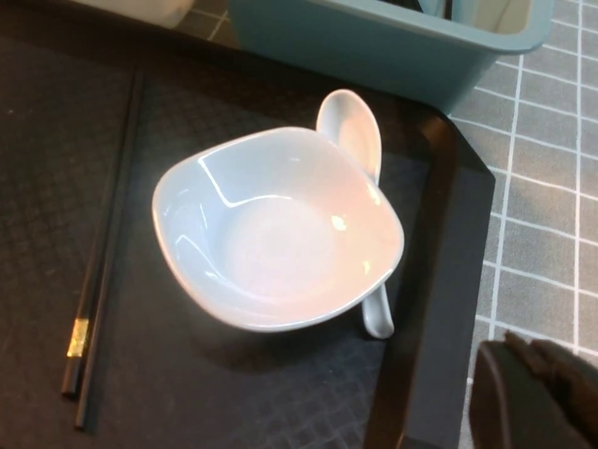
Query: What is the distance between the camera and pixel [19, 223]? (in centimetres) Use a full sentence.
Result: From where the picture was taken, pixel [19, 223] is about 34 centimetres away.
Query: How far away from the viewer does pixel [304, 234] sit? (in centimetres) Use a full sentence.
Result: From where the picture was taken, pixel [304, 234] is about 34 centimetres away.
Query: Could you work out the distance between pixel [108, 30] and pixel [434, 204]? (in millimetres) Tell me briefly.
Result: Straight-line distance, pixel [108, 30] to pixel [434, 204]: 280 millimetres.
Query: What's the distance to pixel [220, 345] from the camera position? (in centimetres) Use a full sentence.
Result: In this image, the depth of pixel [220, 345] is roughly 31 centimetres.
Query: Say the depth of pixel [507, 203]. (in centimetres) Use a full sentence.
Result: The distance between the lens and pixel [507, 203] is 39 centimetres.
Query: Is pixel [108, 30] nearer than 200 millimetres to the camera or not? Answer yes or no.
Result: No.
